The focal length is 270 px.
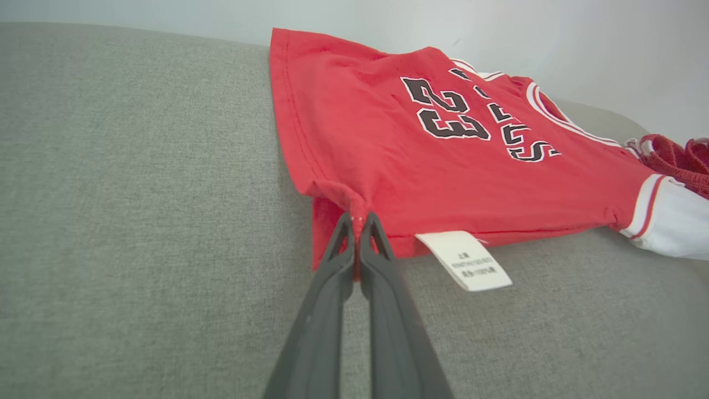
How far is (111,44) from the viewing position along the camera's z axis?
0.22m

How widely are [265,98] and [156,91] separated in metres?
0.08

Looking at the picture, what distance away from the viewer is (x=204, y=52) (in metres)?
0.25

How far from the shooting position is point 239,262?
13.4cm

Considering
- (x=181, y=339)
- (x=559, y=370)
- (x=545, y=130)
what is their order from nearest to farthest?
1. (x=181, y=339)
2. (x=559, y=370)
3. (x=545, y=130)

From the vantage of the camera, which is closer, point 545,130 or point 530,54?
point 545,130

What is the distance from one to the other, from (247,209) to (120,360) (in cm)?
8.3

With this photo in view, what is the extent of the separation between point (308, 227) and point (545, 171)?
222mm

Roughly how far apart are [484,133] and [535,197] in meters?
0.08

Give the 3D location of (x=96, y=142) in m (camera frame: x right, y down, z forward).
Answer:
(-0.153, -0.030, 0.156)

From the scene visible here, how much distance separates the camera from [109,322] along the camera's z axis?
10.8 cm

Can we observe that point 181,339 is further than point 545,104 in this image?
No

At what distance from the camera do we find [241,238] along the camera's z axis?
14.1 cm

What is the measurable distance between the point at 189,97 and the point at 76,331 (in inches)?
6.25

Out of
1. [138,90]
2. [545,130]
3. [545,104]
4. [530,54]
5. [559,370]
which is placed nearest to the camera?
[559,370]

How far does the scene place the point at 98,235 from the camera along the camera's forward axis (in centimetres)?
12.6

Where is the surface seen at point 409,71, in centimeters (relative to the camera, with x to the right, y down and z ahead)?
(6.4, -13.3, 29.3)

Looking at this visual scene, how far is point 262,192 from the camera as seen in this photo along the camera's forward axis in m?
0.16

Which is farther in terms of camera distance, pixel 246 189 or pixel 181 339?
pixel 246 189

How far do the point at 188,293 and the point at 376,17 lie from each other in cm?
46.1

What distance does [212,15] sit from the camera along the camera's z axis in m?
0.38

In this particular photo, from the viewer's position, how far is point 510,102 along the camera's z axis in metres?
0.32

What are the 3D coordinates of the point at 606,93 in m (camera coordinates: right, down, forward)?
(0.661, -0.255, 0.659)
